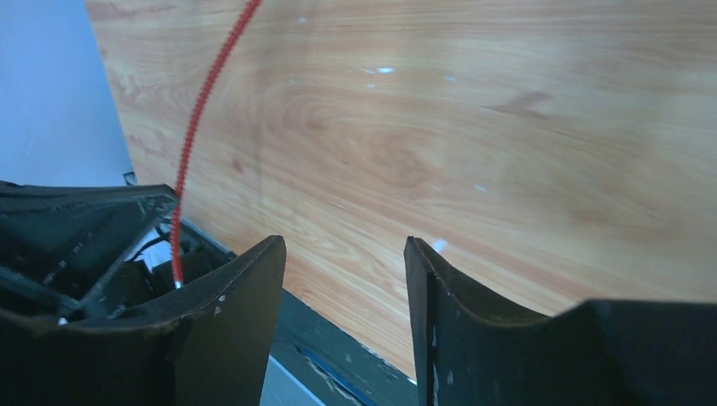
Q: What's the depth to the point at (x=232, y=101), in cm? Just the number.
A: 30.8
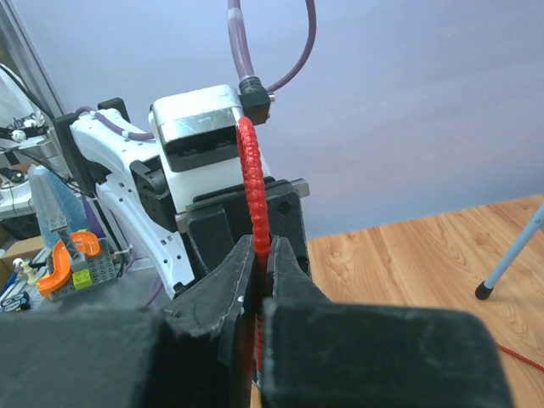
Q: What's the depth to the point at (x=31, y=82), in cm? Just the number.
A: 65.1
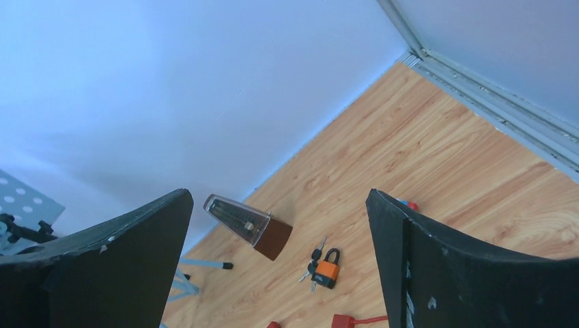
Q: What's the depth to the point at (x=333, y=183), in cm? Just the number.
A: 68.4
